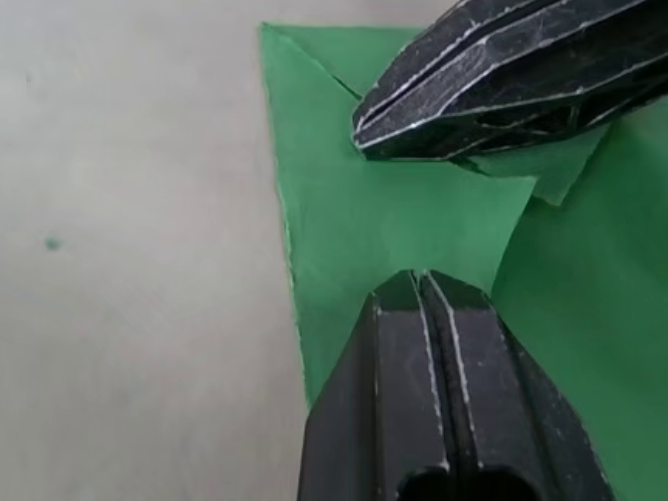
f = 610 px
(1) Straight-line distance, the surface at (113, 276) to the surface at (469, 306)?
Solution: Approximately 2.4 in.
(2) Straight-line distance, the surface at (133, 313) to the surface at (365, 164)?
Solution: Approximately 2.1 in.
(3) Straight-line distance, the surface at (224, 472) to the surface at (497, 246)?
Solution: Approximately 2.5 in.
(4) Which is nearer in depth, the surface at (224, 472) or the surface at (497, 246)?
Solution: The surface at (224, 472) is closest.
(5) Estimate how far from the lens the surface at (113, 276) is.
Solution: Roughly 4.1 in from the viewpoint.
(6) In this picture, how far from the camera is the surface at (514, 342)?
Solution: I'd estimate 2.9 in.
